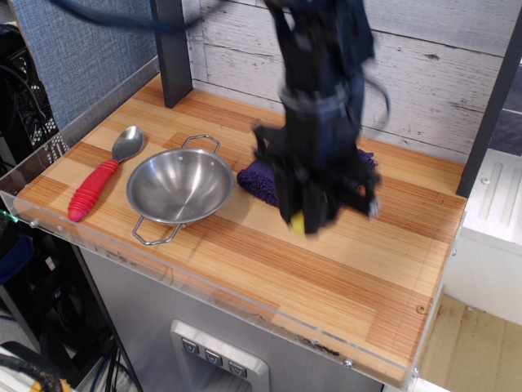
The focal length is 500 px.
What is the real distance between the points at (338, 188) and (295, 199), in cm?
4.4
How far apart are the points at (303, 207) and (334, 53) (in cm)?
13.0
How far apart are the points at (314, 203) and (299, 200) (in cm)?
3.5
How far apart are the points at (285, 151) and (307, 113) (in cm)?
3.9
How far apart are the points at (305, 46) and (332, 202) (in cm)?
10.7
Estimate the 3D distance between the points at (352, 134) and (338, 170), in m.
0.04
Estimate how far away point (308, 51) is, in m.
0.27
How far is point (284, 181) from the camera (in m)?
0.34
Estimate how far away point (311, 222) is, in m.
0.34
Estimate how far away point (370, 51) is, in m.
0.29
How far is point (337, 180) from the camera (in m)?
0.32
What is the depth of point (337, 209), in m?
0.35
